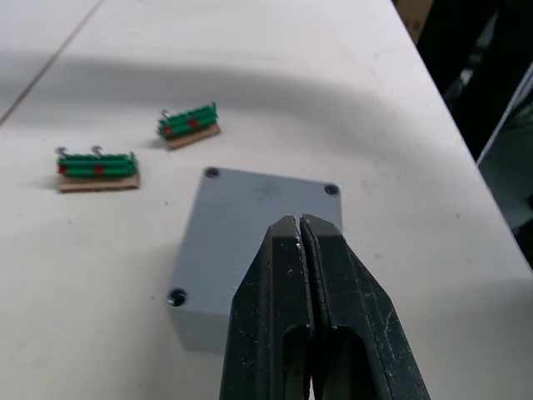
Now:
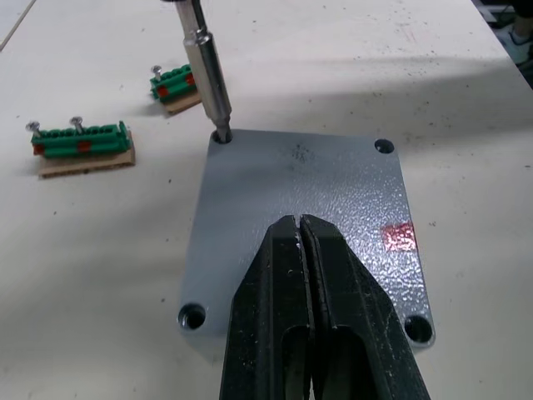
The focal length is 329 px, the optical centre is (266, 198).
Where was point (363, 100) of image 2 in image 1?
[332, 151]
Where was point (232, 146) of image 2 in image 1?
[219, 179]
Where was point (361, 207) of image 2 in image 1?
hidden
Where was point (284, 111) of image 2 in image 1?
[266, 154]
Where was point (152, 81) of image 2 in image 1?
[160, 121]
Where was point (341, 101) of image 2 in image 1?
[314, 150]
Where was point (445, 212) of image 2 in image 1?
[388, 245]
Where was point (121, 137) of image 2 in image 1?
[129, 165]
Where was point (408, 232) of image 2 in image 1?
hidden
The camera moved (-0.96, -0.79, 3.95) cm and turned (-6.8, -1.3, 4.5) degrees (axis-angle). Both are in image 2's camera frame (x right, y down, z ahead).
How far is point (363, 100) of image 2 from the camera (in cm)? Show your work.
Match in image 1: (332, 151)
Lens distortion: small
Without the rotation = (332, 151) rotated by (6.8, 1.3, -4.5) degrees = (336, 104)
Parallax in x = 336 - 363 = -27 px
Pixels from centre = 336 - 266 = 70 px
Depth = (focal length · move right - pixels from centre · move ahead) / parallax = (329 · (-0.96) - 70 · 3.95) / (-27) = (-315.84 - 276.5) / (-27) = -592.34 / (-27) = 21.9 cm
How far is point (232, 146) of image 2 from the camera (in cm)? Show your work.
Match in image 1: (219, 179)
Lens distortion: small
Without the rotation = (219, 179) rotated by (6.8, 1.3, -4.5) degrees = (223, 143)
Parallax in x = 223 - 232 = -9 px, too small to triangulate
Depth by eye ≈ 12.1 cm
